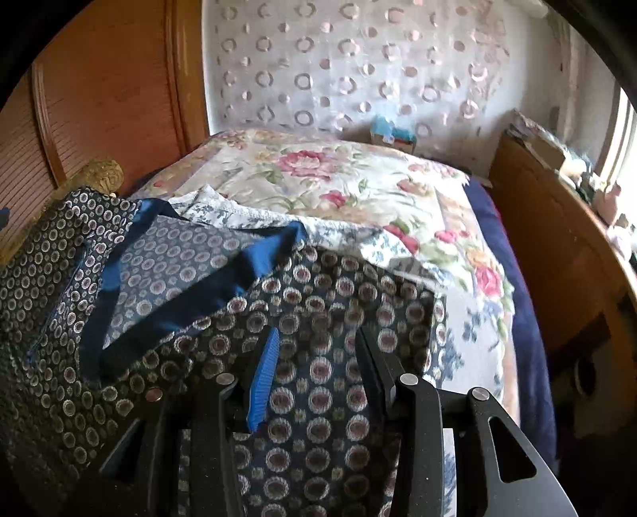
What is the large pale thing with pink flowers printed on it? It looks like a floral sheet or cover spread over a bed.
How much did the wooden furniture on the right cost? I can't tell its price from a photo.
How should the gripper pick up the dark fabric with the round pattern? Pinch a loose fold or edge gently and lift slowly so the cloth doesn't snag or drag other things along.
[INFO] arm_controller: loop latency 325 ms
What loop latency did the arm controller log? The arm controller logged a loop latency of 325 ms.
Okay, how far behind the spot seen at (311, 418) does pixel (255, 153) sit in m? 0.921 meters
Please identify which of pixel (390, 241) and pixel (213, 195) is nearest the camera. Pixel (390, 241)
